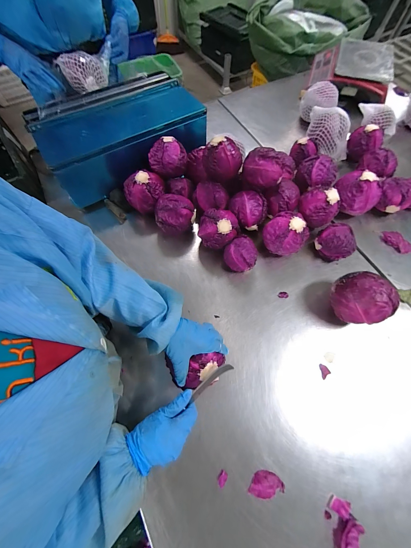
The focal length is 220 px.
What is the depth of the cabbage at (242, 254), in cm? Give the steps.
Opposite edges: (241, 235), (241, 272)
True size ≈ 10.7 cm
Size in the image = 272 - 235 = 37 px
Distance = focal length · true size / size in the image = 220 · 10.7 / 37 = 63.6 cm
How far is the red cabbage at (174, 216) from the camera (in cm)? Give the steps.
Opposite edges: (174, 194), (174, 235)
True size ≈ 12.3 cm
Size in the image = 235 - 194 = 41 px
Distance = focal length · true size / size in the image = 220 · 12.3 / 41 = 66.0 cm
